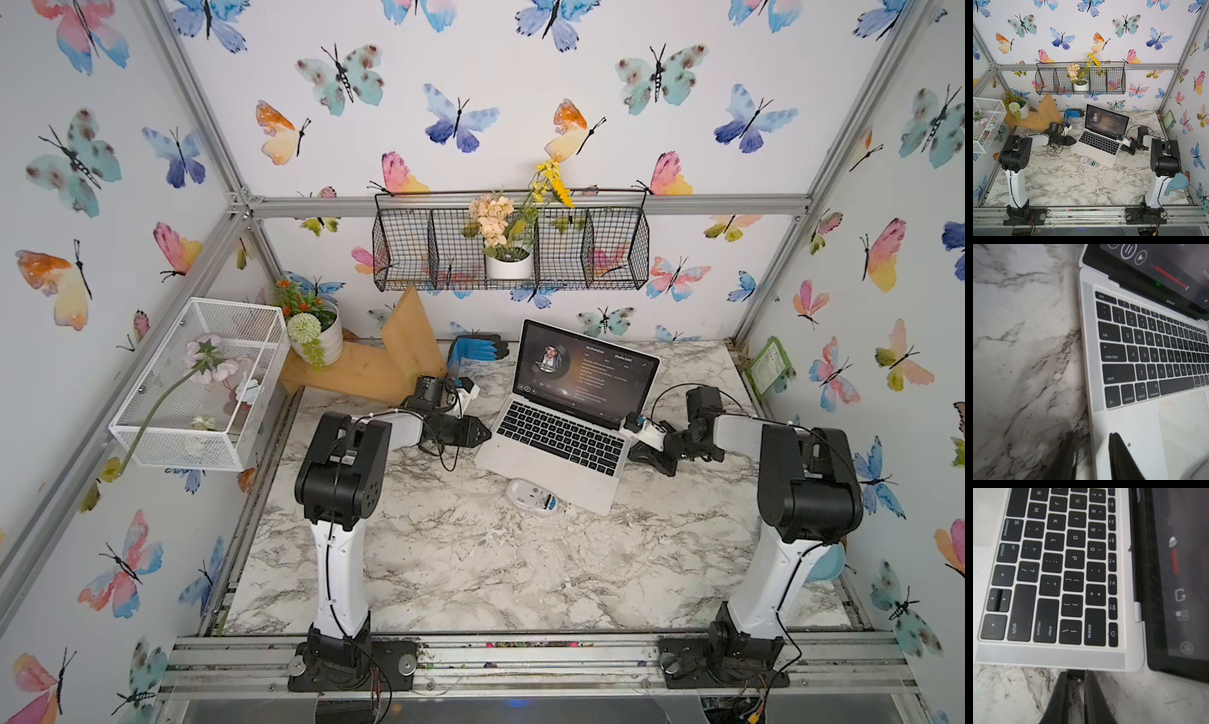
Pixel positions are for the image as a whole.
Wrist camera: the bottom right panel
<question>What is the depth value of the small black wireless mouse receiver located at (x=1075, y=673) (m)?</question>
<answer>Its depth is about 0.093m.</answer>
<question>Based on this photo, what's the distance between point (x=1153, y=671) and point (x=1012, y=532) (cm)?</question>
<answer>Around 15.5cm, point to point.</answer>
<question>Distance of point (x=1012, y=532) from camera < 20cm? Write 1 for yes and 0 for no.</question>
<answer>1</answer>
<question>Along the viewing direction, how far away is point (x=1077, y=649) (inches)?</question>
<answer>It's about 3.8in away.</answer>
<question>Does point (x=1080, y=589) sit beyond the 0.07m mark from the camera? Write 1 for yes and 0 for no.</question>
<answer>1</answer>
